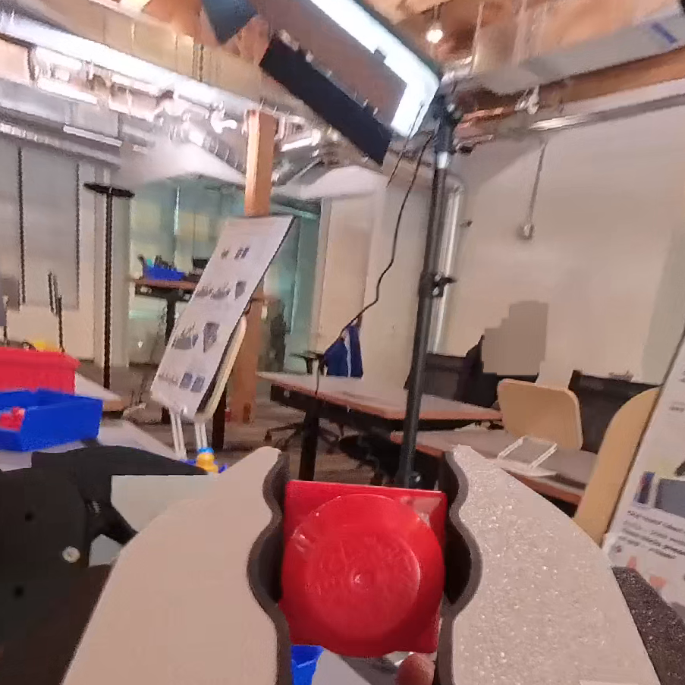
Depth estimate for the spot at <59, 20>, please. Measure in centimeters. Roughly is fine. 460 cm
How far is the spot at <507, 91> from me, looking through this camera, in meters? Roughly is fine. 4.43 m
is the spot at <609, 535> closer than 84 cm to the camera yes
